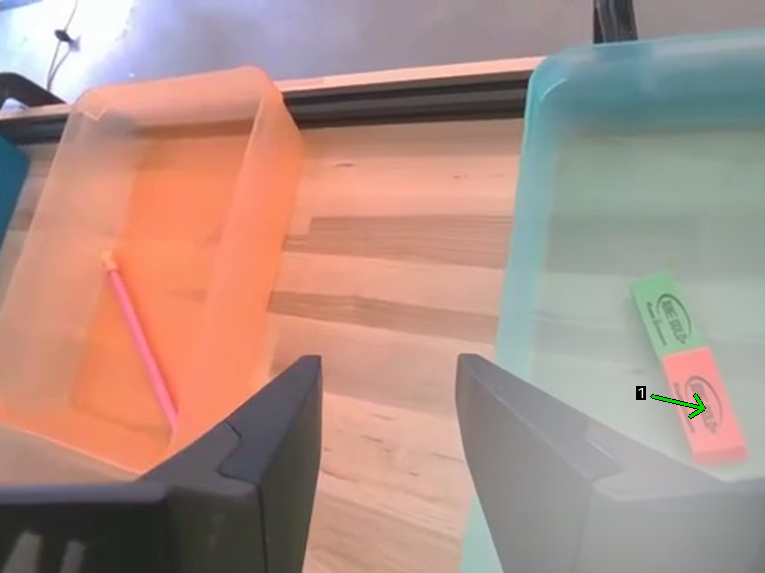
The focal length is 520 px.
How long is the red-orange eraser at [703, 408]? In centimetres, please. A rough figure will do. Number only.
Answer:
5
